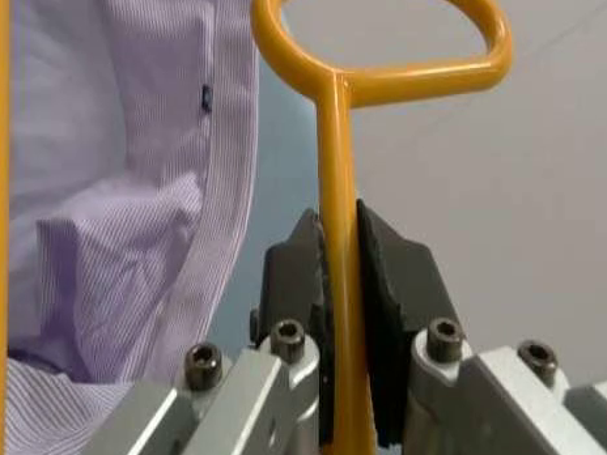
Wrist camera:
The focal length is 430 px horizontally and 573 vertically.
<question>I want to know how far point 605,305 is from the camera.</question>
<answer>Roughly 61.3 cm</answer>
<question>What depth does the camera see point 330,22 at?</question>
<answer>Roughly 84.3 cm</answer>
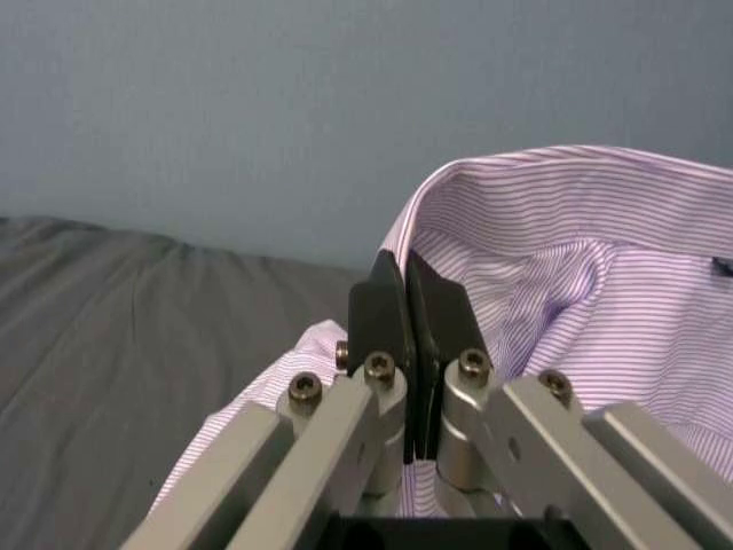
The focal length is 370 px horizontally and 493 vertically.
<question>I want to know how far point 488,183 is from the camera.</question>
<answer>Roughly 15.1 cm</answer>
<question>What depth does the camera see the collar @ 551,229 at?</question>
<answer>Roughly 16.7 cm</answer>
